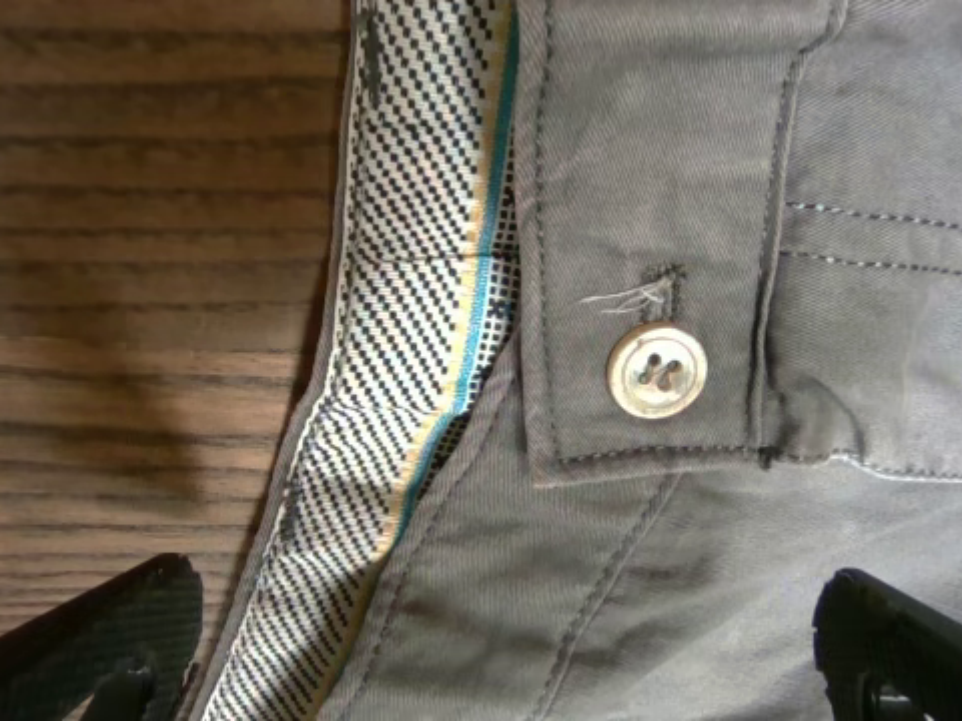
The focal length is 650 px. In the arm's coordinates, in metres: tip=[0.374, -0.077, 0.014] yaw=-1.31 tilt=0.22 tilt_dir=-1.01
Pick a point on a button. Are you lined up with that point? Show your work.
Button: at (654, 375)
Going straight down, the gripper lands at: (486, 518)
Gap right in the picture ≈ 0.028 m
Gap up in the picture ≈ 0.026 m
Picture right, in the arm's axes = (cos(yaw), sin(yaw)) = (cos(-1.31), sin(-1.31)) = (0.258, -0.966)
Picture up, in the arm's axes = (-sin(yaw), cos(yaw)) = (0.966, 0.258)
Move = gap right · picture right + gap up · picture up = 0.028 · (0.258, -0.966) + 0.026 · (0.966, 0.258) = (0.032, -0.020) m
Goal = tip + move = (0.374, -0.077) + (0.032, -0.020) = (0.406, -0.097) m
Distance to move = √(0.032² + (-0.020)²) = 0.038 m
Lined up (within 0.02 m)? 0.038 ≥ 0.02, so no
